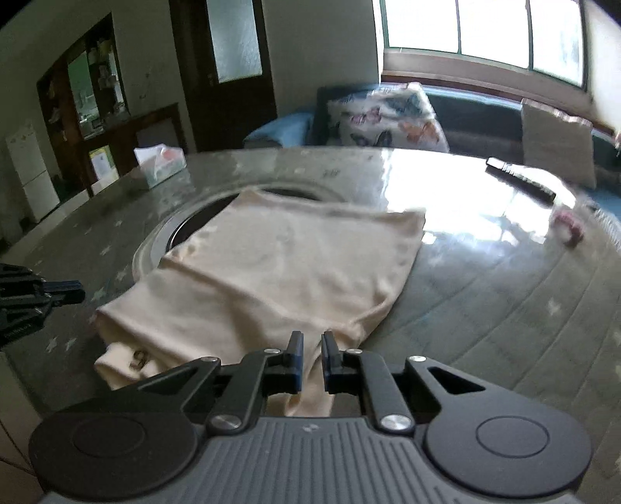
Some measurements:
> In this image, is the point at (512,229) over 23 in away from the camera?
nope
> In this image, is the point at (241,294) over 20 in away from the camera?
nope
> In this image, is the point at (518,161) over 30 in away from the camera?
yep
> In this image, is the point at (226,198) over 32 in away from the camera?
nope
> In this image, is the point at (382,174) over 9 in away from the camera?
yep
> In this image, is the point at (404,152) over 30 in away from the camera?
nope
